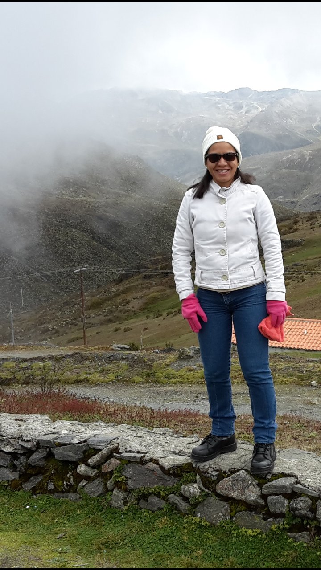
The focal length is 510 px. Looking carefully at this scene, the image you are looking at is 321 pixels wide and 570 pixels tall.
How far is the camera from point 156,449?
5.42 meters

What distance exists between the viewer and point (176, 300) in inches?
2309

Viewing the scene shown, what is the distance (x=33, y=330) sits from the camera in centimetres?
6869

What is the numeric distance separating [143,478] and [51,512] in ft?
3.43

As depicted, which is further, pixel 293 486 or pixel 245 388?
pixel 245 388

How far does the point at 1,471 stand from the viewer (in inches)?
242

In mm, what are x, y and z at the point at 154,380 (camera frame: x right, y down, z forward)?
(-205, 3269, 17438)

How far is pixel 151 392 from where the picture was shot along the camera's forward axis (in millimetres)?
15641

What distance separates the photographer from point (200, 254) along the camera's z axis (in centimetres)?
464

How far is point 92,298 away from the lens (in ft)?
261

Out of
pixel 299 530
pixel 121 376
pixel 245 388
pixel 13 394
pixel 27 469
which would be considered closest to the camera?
pixel 299 530

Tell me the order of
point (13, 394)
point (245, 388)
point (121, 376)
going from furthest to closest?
point (121, 376)
point (245, 388)
point (13, 394)

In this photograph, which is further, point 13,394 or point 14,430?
point 13,394

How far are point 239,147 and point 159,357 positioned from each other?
53.2 ft

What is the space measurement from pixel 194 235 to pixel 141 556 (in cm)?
279

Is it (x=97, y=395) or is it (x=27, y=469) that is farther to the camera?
(x=97, y=395)

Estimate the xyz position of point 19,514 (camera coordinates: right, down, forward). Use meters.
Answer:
(-1.47, 2.39, 5.34)

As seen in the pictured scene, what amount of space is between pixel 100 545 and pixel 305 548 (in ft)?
5.70

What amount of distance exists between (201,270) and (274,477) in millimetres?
1932

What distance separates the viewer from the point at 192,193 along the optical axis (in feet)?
15.6

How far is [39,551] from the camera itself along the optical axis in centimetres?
448

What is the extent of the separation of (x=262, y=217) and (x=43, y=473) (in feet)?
12.5

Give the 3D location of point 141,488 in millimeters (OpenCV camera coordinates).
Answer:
(-183, 2013, 5059)
